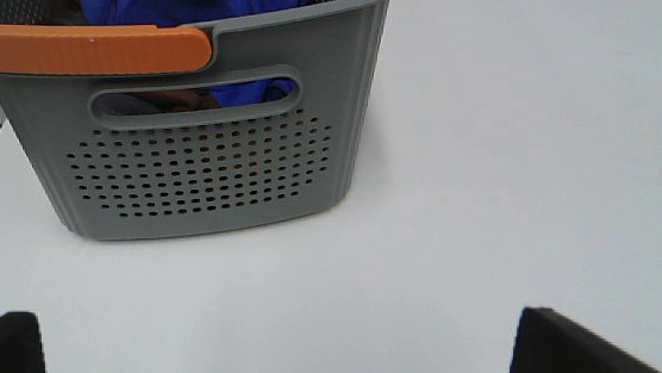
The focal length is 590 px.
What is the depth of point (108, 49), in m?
0.293
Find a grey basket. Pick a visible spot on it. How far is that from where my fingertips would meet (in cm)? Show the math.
Where the fingertips would meet: pixel (278, 352), depth ≈ 12.1 cm
Grey basket: pixel (224, 169), depth ≈ 38.8 cm
Forward = object depth - fingertip depth = 38.8 - 12.1 = 26.7 cm
Right of the fingertips ≈ -3.6 cm
Down from the fingertips ≈ -5.0 cm
Straight-line distance = √(forward² + right² + down²) = √(26.7² + (-3.6)² + (-5.0)²) = 27.4 cm
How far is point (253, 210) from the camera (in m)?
0.430
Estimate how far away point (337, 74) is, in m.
0.348
